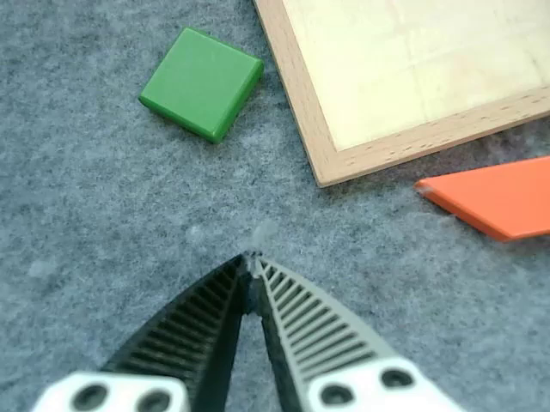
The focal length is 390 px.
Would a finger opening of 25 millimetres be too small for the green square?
Yes
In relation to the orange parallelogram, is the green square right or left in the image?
Left
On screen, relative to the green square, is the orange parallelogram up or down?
Down
